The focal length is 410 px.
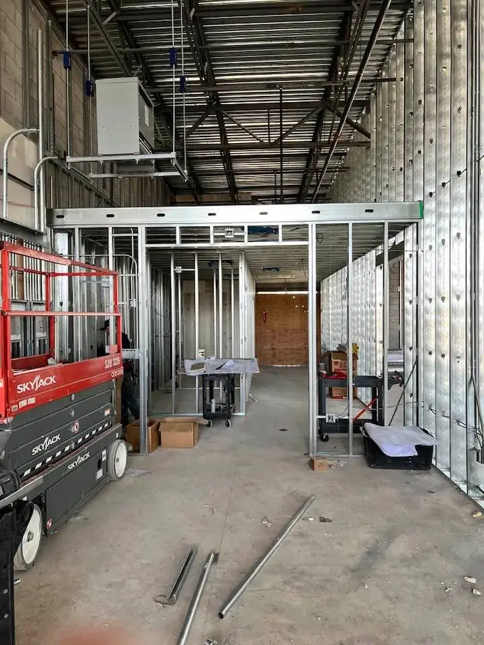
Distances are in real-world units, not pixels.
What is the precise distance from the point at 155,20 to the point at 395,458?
6625 millimetres

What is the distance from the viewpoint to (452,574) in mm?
2816

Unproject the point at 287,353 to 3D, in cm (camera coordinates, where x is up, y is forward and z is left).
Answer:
(-123, 1627, -182)

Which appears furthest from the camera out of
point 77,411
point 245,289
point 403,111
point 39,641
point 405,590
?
point 245,289

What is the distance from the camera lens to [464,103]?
424 cm

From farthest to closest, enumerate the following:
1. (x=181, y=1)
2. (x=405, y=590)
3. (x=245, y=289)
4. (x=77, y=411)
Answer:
1. (x=245, y=289)
2. (x=181, y=1)
3. (x=77, y=411)
4. (x=405, y=590)

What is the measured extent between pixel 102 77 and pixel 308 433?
701 cm

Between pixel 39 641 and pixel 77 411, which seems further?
pixel 77 411

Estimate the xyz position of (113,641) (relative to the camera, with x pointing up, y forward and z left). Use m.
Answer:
(-1.76, 2.24, 0.71)

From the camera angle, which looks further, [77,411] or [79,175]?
[79,175]

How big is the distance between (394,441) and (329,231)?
2876 mm

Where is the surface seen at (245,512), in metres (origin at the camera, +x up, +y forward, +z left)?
(-1.77, 3.77, -0.03)

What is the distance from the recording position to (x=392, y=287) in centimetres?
1113

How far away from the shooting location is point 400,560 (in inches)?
118

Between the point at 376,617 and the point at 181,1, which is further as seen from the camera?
the point at 181,1

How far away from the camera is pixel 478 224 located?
3.99m

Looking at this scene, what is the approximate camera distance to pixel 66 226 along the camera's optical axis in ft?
17.8

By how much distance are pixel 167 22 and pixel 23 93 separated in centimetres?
231

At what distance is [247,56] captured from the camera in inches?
257

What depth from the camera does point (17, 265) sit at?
4.95 metres

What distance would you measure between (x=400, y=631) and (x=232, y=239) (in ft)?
18.2

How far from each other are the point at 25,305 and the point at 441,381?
4976 millimetres

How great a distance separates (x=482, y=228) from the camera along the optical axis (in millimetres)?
3951
